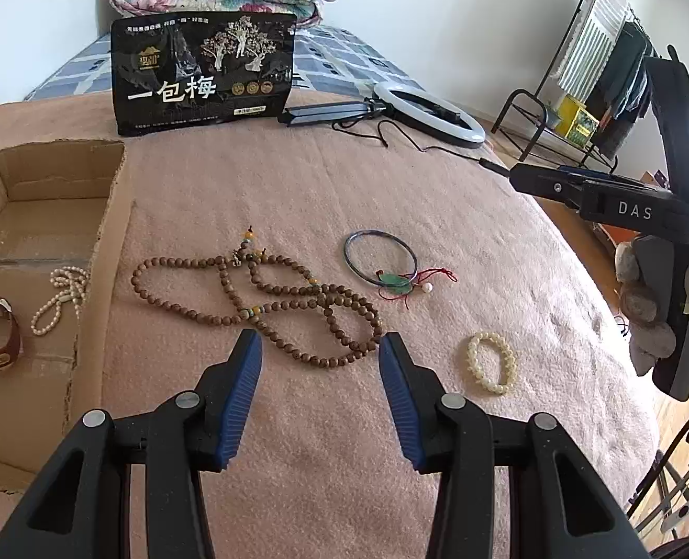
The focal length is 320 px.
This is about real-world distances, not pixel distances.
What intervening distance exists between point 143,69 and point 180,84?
0.172 feet

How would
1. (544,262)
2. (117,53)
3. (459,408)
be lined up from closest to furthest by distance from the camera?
(459,408) < (117,53) < (544,262)

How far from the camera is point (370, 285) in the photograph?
271mm

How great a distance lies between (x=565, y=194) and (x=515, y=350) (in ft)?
0.588

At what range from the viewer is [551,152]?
6.656 feet

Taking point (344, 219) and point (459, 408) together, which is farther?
point (344, 219)

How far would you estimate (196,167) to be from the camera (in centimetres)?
29.7

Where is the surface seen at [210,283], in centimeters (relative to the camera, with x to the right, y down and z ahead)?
(-9.9, 0.4, 22.5)

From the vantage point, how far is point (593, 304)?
15.02 inches

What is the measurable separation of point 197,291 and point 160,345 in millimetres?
50

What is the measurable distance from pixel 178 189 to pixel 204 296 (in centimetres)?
12.7

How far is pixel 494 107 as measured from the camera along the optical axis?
6.117 ft

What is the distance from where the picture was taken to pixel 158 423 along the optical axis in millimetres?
64

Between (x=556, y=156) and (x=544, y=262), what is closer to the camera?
(x=544, y=262)

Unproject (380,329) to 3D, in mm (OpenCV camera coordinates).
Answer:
(28, 38, 242)

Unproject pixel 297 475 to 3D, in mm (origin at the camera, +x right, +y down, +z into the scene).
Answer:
(-25, 118, 167)

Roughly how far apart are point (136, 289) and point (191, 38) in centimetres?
29.3

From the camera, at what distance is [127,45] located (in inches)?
8.63

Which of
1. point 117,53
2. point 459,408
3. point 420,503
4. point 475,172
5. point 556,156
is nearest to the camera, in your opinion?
point 459,408

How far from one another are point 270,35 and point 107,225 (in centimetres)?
32.1

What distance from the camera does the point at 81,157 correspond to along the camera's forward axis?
0.192m

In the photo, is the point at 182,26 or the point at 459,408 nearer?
the point at 459,408

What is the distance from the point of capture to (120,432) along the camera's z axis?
0.207 ft
